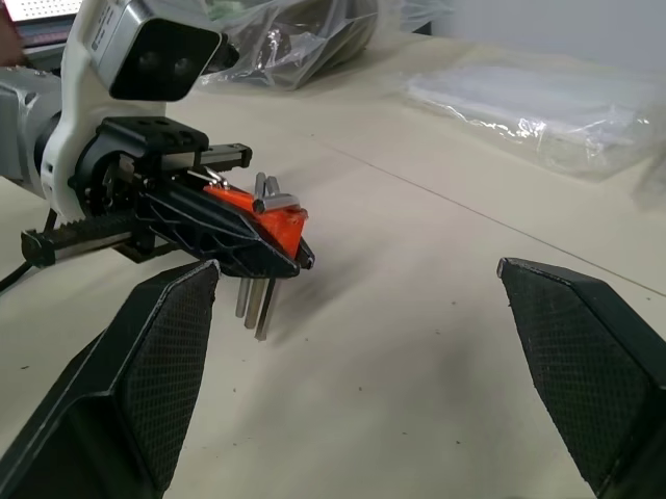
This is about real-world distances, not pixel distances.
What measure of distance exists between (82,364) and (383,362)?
0.148 meters

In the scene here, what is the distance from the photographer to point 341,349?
0.651ft

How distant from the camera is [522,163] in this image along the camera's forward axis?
31.8 cm

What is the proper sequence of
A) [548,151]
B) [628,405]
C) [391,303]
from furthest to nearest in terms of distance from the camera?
1. [548,151]
2. [391,303]
3. [628,405]

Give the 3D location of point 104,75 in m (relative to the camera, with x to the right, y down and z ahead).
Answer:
(-0.086, -0.067, 0.156)

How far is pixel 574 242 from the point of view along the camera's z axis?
0.799ft

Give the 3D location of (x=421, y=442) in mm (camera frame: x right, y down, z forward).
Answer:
(37, 76, 160)

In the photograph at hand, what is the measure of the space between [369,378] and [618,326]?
13.0 centimetres

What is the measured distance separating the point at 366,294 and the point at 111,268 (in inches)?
6.48

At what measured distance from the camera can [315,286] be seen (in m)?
0.235

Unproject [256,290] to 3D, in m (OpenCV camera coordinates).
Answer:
(-0.032, 0.018, 0.182)

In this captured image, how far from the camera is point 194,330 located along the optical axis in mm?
84

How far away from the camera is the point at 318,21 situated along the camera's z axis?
474mm

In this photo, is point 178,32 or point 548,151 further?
point 548,151

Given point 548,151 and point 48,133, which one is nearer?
point 48,133

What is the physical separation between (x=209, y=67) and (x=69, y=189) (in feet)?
0.277

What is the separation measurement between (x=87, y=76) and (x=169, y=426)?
149 mm

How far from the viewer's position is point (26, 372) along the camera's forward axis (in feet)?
0.671

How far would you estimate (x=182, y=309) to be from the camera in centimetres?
7.8

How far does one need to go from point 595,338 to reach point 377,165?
28.5 centimetres

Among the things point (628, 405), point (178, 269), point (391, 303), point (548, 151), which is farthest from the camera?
point (548, 151)

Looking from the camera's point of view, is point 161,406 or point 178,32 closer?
point 161,406

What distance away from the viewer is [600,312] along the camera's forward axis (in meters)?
0.069
